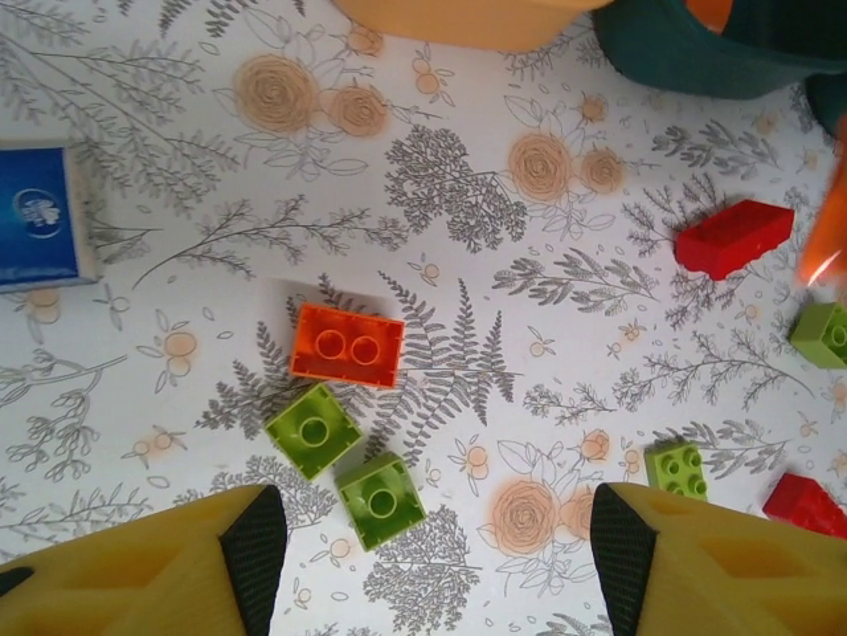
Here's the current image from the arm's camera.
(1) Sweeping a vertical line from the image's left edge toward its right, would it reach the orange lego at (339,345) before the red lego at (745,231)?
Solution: yes
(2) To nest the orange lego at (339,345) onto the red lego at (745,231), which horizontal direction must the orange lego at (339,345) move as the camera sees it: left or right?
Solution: right
